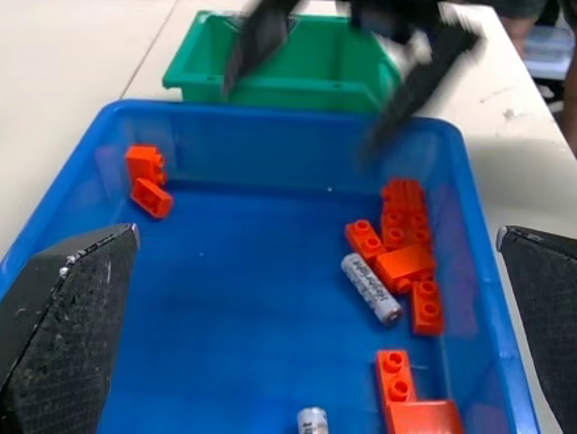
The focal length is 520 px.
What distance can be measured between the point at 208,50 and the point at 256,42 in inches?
7.79

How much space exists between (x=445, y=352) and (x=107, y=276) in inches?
8.79

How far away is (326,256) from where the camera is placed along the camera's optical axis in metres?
0.324

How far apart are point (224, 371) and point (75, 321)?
0.206 meters

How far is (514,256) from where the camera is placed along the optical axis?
0.095 m

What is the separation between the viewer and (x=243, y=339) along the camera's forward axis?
28.0 centimetres

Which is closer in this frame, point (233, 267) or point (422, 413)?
point (422, 413)

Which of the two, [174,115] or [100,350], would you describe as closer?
[100,350]

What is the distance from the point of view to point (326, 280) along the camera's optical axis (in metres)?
0.310

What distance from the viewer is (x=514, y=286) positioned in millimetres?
94

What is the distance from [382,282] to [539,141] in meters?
0.244

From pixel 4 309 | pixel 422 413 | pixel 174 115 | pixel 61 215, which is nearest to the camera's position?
pixel 4 309

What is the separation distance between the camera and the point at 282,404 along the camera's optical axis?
25.5 cm

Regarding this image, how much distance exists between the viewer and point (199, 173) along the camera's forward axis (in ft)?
1.225

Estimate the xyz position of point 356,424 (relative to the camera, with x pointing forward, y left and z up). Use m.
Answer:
(0.248, -0.032, -0.097)

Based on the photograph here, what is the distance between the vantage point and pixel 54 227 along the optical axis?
0.899ft

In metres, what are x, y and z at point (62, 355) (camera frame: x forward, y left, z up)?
(0.067, 0.029, -0.018)

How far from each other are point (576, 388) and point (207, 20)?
413mm

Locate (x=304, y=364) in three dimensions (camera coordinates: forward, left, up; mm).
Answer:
(270, -8, -76)

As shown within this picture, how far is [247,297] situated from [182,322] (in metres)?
0.039

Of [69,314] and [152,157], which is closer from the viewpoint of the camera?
[69,314]

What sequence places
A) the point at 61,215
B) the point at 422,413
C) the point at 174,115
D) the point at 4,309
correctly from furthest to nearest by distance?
the point at 174,115, the point at 61,215, the point at 422,413, the point at 4,309

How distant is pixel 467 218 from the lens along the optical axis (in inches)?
10.82
